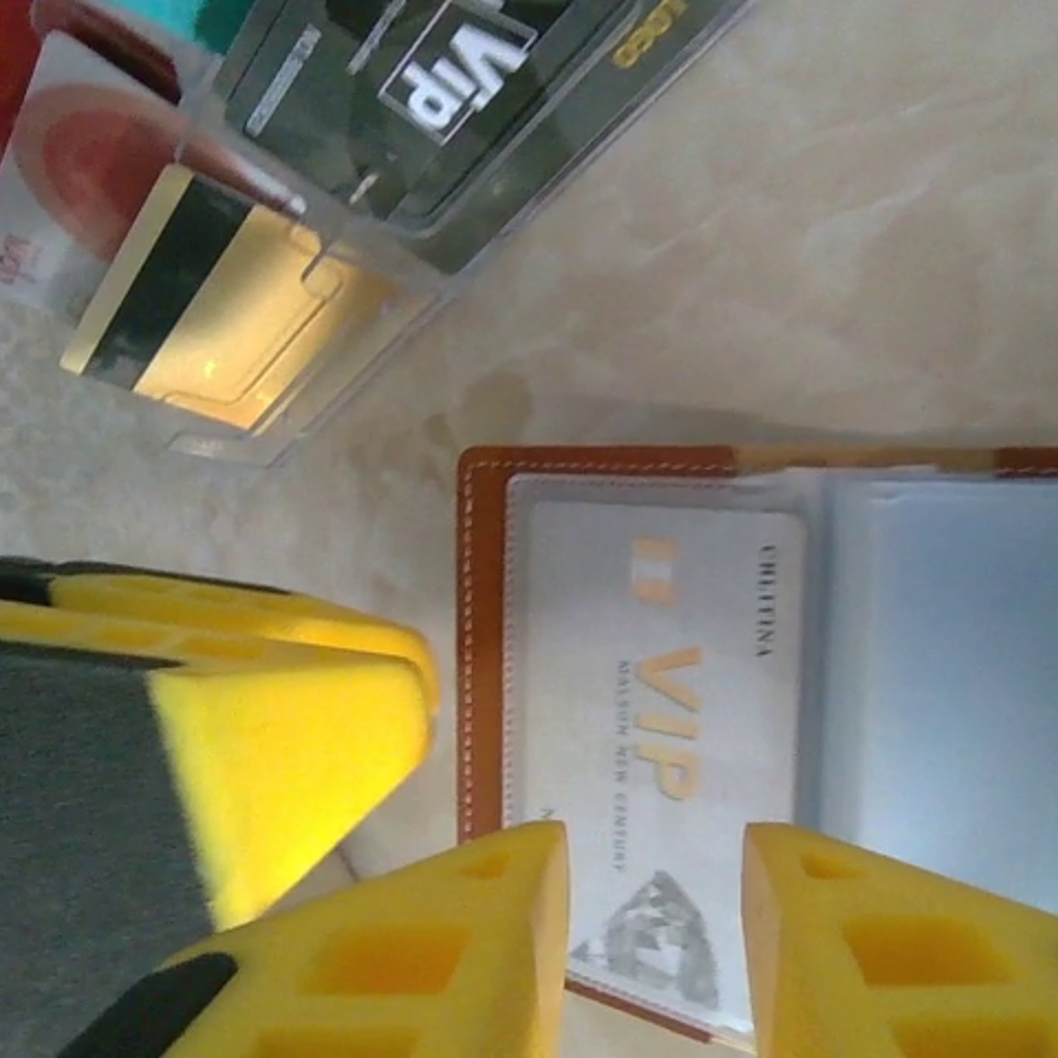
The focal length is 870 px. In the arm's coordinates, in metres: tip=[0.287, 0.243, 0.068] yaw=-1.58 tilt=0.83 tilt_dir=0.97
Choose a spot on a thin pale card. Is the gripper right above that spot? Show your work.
Thin pale card: at (655, 616)
Spot straight below the gripper: (866, 770)
Gap right in the image ≈ -0.039 m
Gap up in the image ≈ 0.020 m
Image right, in the arm's axes = (cos(yaw), sin(yaw)) = (cos(-1.58), sin(-1.58)) = (-0.009, -1.000)
Image up, in the arm's axes = (-sin(yaw), cos(yaw)) = (1.000, -0.009)
Move = gap right * image right + gap up * image up = -0.039 * (-0.009, -1.000) + 0.020 * (1.000, -0.009) = (0.020, 0.039) m
Goal = tip + move = (0.287, 0.243) + (0.020, 0.039) = (0.307, 0.282) m
Length of the move = sqrt(0.020^2 + 0.039^2) = 0.044 m
Lined up (within 0.02 m)? 0.044 >= 0.02, so no
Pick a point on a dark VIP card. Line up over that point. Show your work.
Dark VIP card: at (391, 100)
Spot straight below the gripper: (866, 770)
Gap right in the image ≈ -0.086 m
Gap up in the image ≈ 0.116 m
Image right, in the arm's axes = (cos(yaw), sin(yaw)) = (cos(-1.58), sin(-1.58)) = (-0.009, -1.000)
Image up, in the arm's axes = (-sin(yaw), cos(yaw)) = (1.000, -0.009)
Move = gap right * image right + gap up * image up = -0.086 * (-0.009, -1.000) + 0.116 * (1.000, -0.009) = (0.117, 0.085) m
Goal = tip + move = (0.287, 0.243) + (0.117, 0.085) = (0.404, 0.328) m
Length of the move = sqrt(0.117^2 + 0.085^2) = 0.145 m
Already lined up (within 0.02 m)? 0.145 >= 0.02, so no
